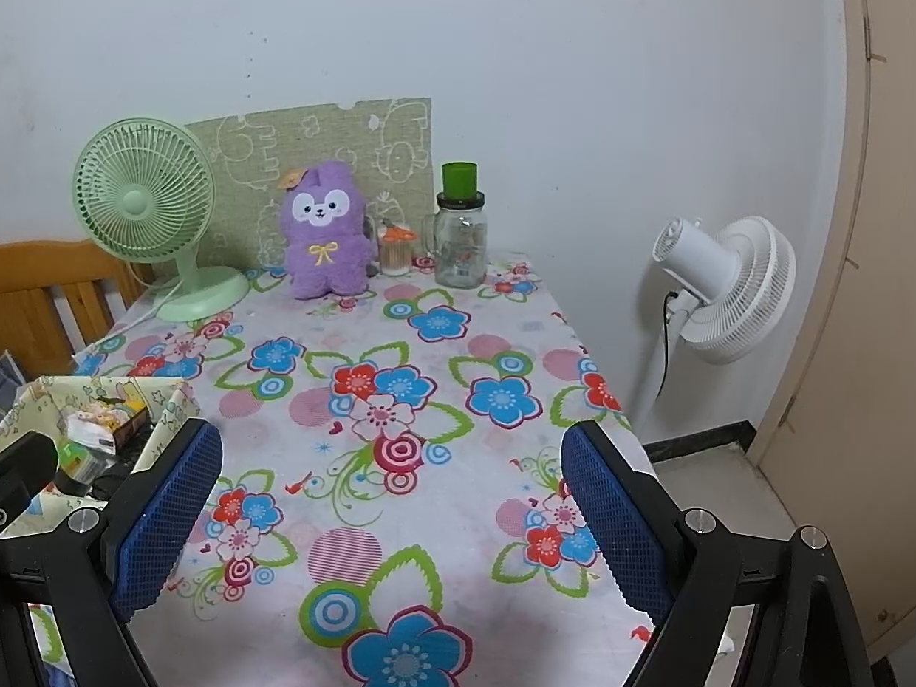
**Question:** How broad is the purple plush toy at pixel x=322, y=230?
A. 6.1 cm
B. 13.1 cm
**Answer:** B. 13.1 cm

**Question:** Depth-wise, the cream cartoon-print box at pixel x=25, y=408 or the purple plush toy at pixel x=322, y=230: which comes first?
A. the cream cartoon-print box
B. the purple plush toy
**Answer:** A. the cream cartoon-print box

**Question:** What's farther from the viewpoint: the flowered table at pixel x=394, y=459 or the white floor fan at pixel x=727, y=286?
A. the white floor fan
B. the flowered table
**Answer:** A. the white floor fan

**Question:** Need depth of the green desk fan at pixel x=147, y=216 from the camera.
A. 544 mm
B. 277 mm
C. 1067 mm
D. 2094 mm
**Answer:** A. 544 mm

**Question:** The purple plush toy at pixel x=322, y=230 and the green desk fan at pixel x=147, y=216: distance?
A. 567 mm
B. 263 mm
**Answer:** B. 263 mm

